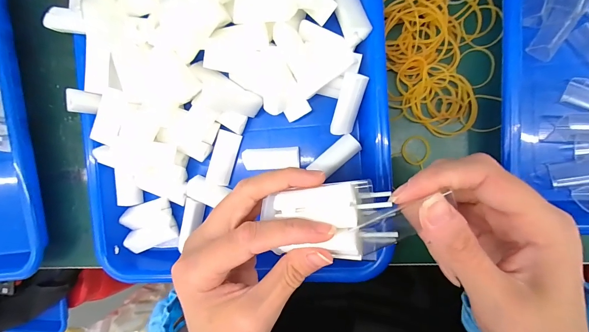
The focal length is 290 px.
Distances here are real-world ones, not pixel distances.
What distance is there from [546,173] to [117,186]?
0.351 metres

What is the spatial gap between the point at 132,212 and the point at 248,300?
0.534 feet

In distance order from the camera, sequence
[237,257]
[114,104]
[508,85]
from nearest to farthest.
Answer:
[237,257] → [508,85] → [114,104]

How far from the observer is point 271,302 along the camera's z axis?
154 millimetres

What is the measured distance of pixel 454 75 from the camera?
0.750ft

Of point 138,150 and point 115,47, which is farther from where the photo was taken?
point 138,150

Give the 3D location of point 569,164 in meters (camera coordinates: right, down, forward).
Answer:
(0.209, -0.001, 0.218)

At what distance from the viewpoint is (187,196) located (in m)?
0.248

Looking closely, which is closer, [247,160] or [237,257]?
[237,257]

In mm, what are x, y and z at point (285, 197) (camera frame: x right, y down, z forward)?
(-5, 18, 166)

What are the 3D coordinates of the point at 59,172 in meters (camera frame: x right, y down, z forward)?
(-0.234, 0.006, 0.285)

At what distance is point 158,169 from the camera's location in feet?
0.796

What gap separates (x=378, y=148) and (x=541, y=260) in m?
0.112

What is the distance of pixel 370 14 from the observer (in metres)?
0.206

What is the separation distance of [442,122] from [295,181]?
143 millimetres

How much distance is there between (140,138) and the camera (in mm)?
236

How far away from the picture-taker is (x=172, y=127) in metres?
0.230

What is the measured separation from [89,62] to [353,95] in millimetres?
207

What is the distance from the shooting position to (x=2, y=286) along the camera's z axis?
0.580 metres

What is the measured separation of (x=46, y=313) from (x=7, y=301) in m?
0.106

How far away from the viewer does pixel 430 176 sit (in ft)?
0.460

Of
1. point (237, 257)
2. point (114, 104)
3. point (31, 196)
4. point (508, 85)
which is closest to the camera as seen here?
point (237, 257)

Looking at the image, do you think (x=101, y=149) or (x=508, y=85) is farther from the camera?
(x=101, y=149)
